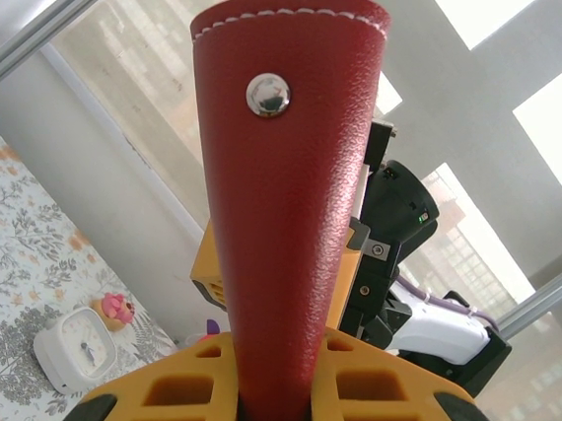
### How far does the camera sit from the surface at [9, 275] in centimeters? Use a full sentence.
The distance between the camera and the surface at [9, 275] comes out to 49.0 centimeters.

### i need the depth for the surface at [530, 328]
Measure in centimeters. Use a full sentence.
The camera sees the surface at [530, 328] at a depth of 89.3 centimeters.

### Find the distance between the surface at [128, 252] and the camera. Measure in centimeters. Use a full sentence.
Looking through the camera, the surface at [128, 252] is about 82.8 centimeters away.

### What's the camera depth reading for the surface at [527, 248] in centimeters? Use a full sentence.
The surface at [527, 248] has a depth from the camera of 86.9 centimeters.

